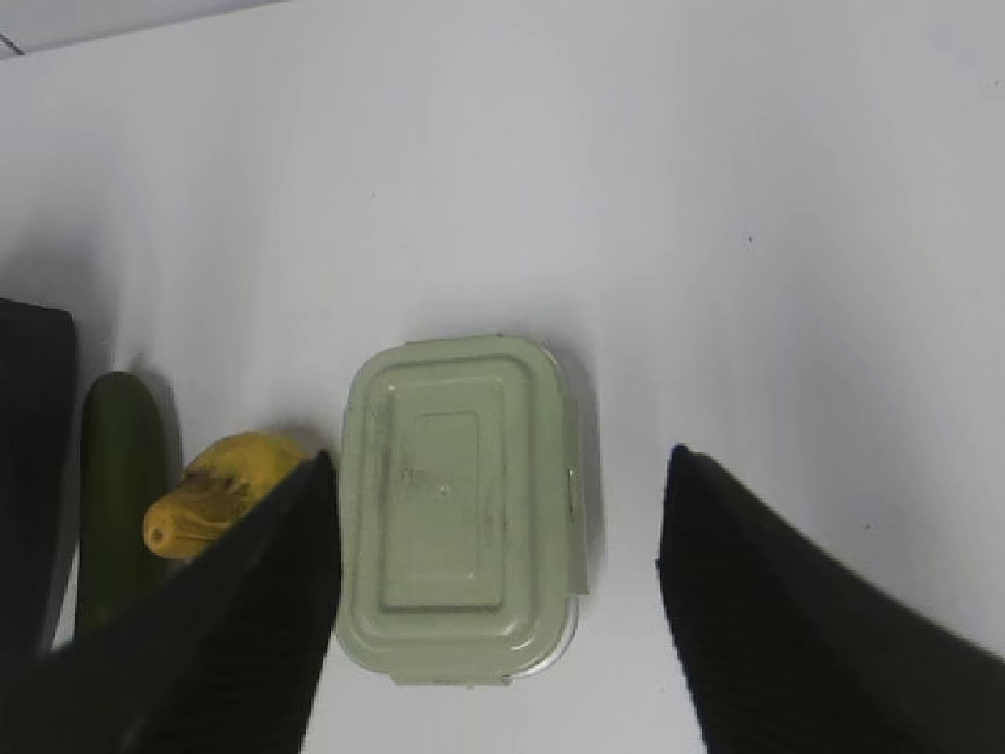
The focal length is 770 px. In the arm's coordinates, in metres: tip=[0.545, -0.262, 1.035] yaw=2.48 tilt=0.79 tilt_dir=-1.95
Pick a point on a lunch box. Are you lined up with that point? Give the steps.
Lunch box: at (460, 508)
Going straight down, the gripper lands at: (637, 571)
Offset right in the picture ≈ -0.066 m
Offset up in the picture ≈ 0.025 m
Picture right, in the arm's axes = (cos(yaw), sin(yaw)) = (cos(2.48), sin(2.48)) = (-0.789, 0.614)
Picture up, in the arm's axes = (-sin(yaw), cos(yaw)) = (-0.614, -0.789)
Move = offset right × picture right + offset up × picture up = -0.066 × (-0.789, 0.614) + 0.025 × (-0.614, -0.789) = (0.037, -0.060) m
Goal = tip + move = (0.545, -0.262) + (0.037, -0.060) = (0.582, -0.322) m
Distance to move = √(0.037² + (-0.060)²) = 0.070 m
Lined up (within 0.02 m)? 0.070 ≥ 0.02, so no
